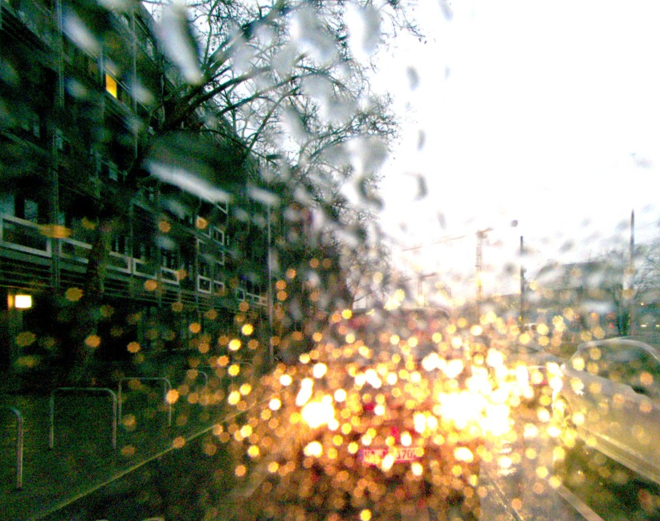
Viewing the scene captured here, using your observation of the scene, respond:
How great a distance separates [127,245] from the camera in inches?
923

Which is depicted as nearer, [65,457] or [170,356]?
[65,457]

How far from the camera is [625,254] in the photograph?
214 feet

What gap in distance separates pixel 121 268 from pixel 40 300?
149 inches

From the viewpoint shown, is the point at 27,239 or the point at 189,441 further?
the point at 27,239

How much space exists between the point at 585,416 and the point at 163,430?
281 inches

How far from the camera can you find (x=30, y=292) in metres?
19.4

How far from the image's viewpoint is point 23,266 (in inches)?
724

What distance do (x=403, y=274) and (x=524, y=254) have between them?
1069 inches

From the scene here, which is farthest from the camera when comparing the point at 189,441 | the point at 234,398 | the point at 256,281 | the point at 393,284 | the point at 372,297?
the point at 393,284

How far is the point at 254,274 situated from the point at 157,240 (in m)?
17.5

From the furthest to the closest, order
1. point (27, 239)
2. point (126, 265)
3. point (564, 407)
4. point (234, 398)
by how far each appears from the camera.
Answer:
1. point (126, 265)
2. point (27, 239)
3. point (234, 398)
4. point (564, 407)

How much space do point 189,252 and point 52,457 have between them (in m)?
26.9

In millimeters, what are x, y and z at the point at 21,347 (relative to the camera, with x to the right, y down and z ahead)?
(-11518, 3577, 18375)

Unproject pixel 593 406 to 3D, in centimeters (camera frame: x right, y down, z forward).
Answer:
(288, 156, 406)

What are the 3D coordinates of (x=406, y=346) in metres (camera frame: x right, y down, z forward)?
(1.03, 1.14, 5.45)

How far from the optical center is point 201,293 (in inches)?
1223

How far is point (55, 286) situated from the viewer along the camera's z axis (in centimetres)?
1821

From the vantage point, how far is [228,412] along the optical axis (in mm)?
9738

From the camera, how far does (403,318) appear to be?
207 inches

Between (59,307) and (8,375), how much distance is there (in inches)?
294

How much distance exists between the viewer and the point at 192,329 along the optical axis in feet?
106

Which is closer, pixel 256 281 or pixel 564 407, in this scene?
pixel 564 407
